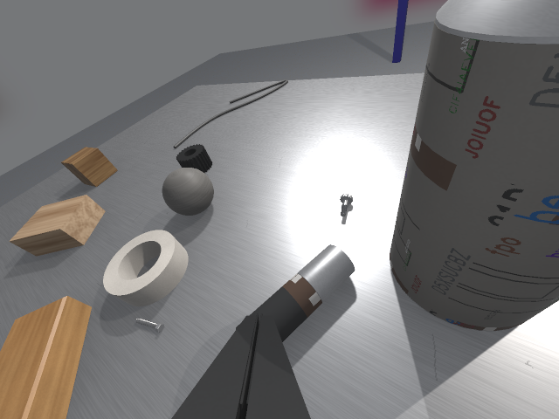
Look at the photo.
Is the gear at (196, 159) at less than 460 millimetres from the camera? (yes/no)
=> Yes.
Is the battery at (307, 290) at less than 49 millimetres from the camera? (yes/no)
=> No.
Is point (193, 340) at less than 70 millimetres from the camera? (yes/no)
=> No.
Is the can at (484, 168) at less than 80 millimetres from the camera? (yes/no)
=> Yes.
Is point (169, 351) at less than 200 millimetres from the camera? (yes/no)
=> Yes.
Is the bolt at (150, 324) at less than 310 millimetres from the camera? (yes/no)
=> Yes.
